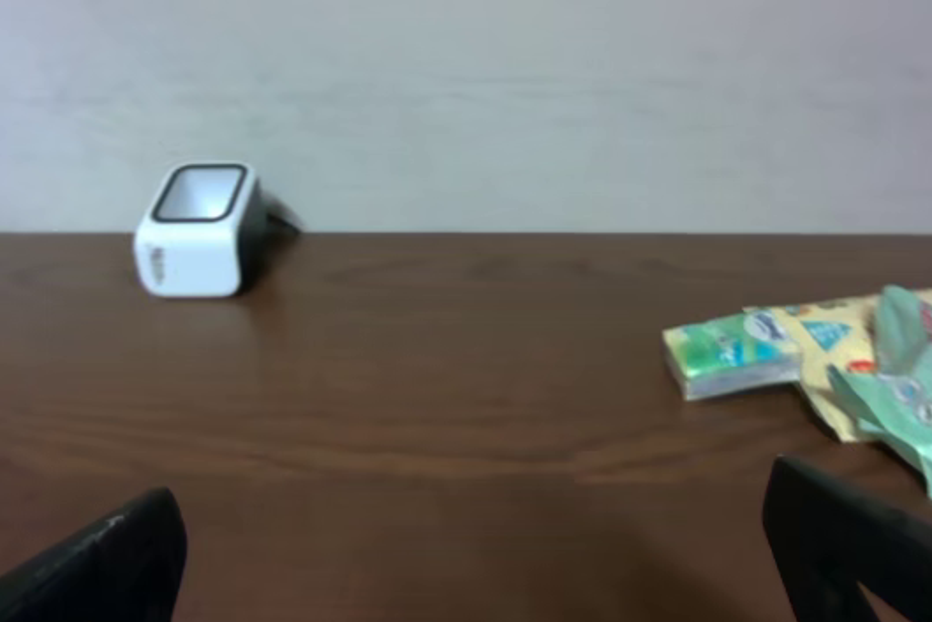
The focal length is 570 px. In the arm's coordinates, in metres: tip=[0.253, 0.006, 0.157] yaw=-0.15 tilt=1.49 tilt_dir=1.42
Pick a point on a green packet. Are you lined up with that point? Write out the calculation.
Green packet: at (913, 404)
Spot straight below the gripper: below the picture
Gap right in the picture ≈ 0.255 m
Gap up in the picture ≈ 0.189 m
Picture right, in the arm's axes = (cos(yaw), sin(yaw)) = (cos(-0.15), sin(-0.15)) = (0.989, -0.149)
Picture up, in the arm's axes = (-sin(yaw), cos(yaw)) = (0.149, 0.989)
Move = gap right * picture right + gap up * picture up = 0.255 * (0.989, -0.149) + 0.189 * (0.149, 0.989) = (0.280, 0.149) m
Goal = tip + move = (0.253, 0.006) + (0.280, 0.149) = (0.533, 0.155) m
Distance to move = sqrt(0.280^2 + 0.149^2) = 0.317 m
Lined up (within 0.02 m)? 0.317 >= 0.02, so no
